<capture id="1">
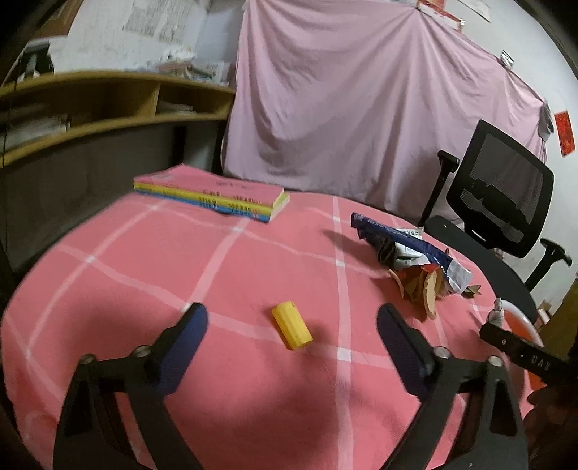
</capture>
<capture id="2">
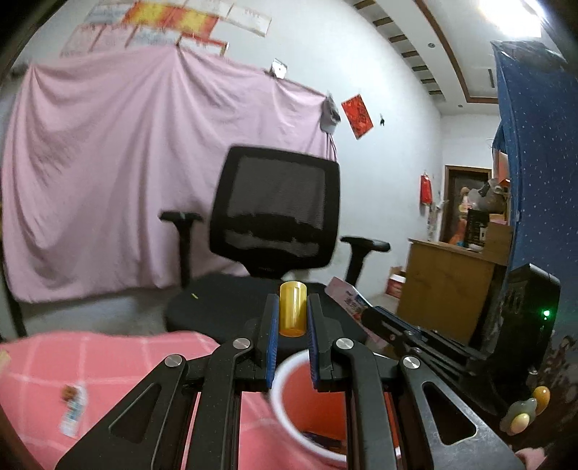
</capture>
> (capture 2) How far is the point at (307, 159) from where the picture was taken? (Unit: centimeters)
84.4 cm
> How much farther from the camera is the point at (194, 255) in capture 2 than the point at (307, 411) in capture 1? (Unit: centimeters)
85.1 cm
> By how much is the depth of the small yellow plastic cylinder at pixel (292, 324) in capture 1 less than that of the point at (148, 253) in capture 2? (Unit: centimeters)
65.6 cm
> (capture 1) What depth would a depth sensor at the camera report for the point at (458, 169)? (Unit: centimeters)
65.4 cm
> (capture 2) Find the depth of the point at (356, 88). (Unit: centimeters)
147.3 cm
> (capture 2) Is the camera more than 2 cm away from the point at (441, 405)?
yes
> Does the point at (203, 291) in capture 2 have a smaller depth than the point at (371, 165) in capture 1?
yes
